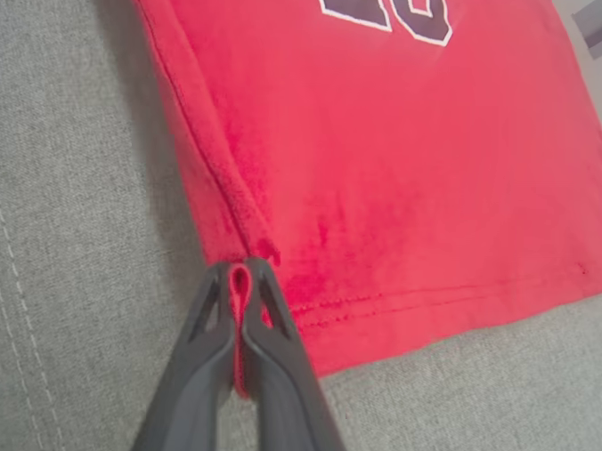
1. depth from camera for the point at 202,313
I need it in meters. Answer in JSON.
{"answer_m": 0.08}
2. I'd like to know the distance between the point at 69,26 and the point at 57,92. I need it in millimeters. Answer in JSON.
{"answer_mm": 26}
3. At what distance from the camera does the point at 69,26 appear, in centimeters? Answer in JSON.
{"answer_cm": 15}
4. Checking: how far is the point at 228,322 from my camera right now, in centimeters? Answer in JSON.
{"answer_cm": 8}
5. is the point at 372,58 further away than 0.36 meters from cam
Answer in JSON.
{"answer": false}
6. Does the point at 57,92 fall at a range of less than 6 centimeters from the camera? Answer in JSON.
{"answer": false}
